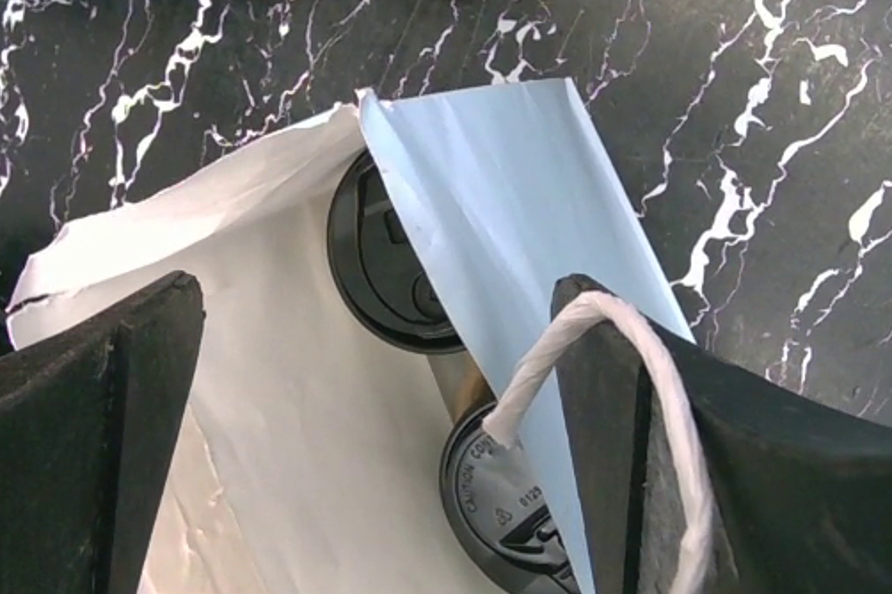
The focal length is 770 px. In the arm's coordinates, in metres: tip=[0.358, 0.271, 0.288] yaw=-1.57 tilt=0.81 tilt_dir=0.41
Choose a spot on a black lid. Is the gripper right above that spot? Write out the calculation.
Black lid: at (381, 278)
Spot straight below the gripper: (581, 162)
Gap right in the image ≈ -0.056 m
Gap up in the image ≈ -0.035 m
Image right, in the arm's axes = (cos(yaw), sin(yaw)) = (cos(-1.57), sin(-1.57)) = (0.001, -1.000)
Image up, in the arm's axes = (-sin(yaw), cos(yaw)) = (1.000, 0.001)
Move = gap right × image right + gap up × image up = -0.056 × (0.001, -1.000) + (-0.035) × (1.000, 0.001) = (-0.035, 0.056) m
Goal = tip + move = (0.358, 0.271) + (-0.035, 0.056) = (0.323, 0.327) m
Distance to move = √((-0.035)² + 0.056²) = 0.066 m
Lined up (within 0.02 m)? 0.066 ≥ 0.02, so no
